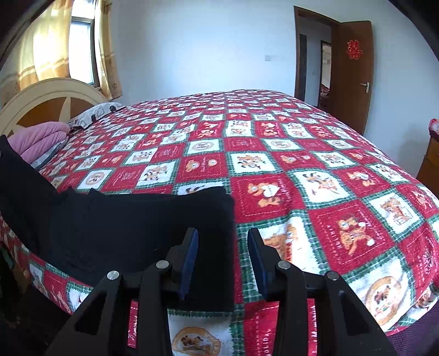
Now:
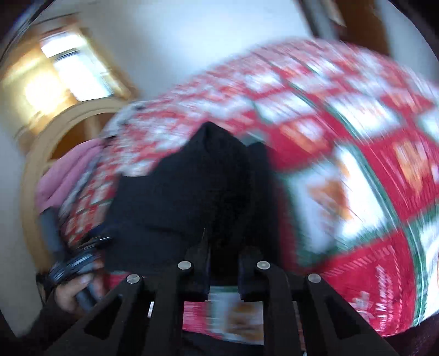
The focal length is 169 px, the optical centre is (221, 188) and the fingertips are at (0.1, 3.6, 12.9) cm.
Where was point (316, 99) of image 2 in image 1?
[280, 161]
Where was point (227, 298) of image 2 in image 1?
[178, 320]
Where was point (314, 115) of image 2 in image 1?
[276, 177]
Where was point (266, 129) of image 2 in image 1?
[231, 180]
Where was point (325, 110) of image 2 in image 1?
[286, 174]
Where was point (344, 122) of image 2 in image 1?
[300, 188]
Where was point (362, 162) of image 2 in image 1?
[307, 224]
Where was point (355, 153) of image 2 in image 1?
[303, 216]
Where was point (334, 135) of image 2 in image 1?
[289, 199]
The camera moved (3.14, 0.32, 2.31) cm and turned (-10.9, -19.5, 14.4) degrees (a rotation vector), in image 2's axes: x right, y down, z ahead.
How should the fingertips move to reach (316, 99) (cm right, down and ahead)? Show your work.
In image 1: (280, 161)
Lens distortion: too large to triangulate
Depth by eye ≈ 21.6 cm
Right of the camera ≈ 15.6 cm
Down from the camera ≈ -14.6 cm
From the fingertips = (right, down, depth) - fingertips = (15.6, -14.6, 21.6) - (0.1, 3.6, 12.9) = (15.5, -18.2, 8.7) cm
Between the fingers? no
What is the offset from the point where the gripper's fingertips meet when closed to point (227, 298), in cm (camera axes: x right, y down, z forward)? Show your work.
In image 1: (178, 320)
Lens distortion: too large to triangulate
Depth by eye ≈ 13.2 cm
Right of the camera ≈ 0.6 cm
Down from the camera ≈ 10.1 cm
From the fingertips = (right, down, depth) - fingertips = (0.6, 10.1, 13.2) - (0.1, 3.6, 12.9) = (0.5, 6.5, 0.3) cm
Between the fingers? no
